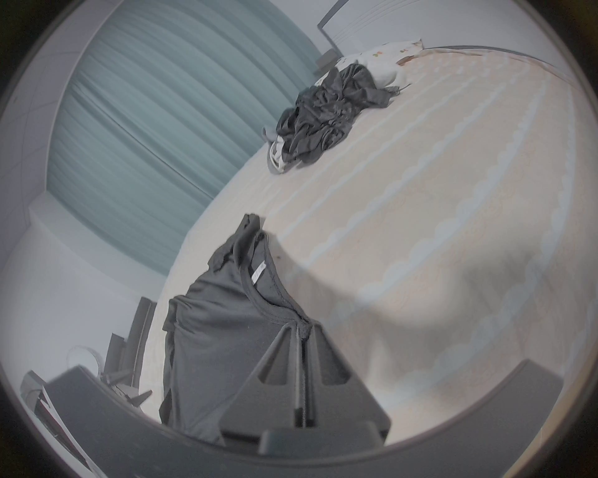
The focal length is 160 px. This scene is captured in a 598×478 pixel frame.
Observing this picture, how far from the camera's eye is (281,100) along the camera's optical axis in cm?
112.8

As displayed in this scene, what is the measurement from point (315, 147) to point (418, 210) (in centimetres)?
26.8

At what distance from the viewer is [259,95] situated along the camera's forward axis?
106.5cm

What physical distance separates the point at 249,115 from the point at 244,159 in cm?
40.4

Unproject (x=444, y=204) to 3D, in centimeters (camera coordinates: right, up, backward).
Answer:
(13.3, 3.2, -11.4)

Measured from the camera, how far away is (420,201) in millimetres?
133

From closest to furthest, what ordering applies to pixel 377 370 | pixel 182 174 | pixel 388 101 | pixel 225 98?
pixel 377 370 → pixel 388 101 → pixel 225 98 → pixel 182 174

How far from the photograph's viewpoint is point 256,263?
0.795ft

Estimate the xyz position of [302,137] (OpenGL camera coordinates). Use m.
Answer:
(0.008, 0.220, -0.313)

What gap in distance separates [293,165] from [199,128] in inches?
54.42

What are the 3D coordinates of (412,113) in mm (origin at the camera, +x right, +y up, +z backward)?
(203, 225, -202)

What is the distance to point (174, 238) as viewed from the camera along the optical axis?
174.5 centimetres

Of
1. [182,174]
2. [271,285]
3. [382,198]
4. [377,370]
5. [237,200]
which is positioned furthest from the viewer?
[182,174]

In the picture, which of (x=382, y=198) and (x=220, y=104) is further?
(x=220, y=104)

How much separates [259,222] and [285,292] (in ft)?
0.661

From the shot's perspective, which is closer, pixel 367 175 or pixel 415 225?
pixel 415 225

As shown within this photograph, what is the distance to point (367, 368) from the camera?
3.69 inches

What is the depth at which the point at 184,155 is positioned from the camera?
121.9cm

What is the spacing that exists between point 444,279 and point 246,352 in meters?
0.216

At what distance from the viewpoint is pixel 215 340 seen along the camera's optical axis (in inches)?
8.37

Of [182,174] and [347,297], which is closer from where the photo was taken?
[347,297]

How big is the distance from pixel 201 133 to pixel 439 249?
1724 millimetres

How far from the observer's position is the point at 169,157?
118.0cm
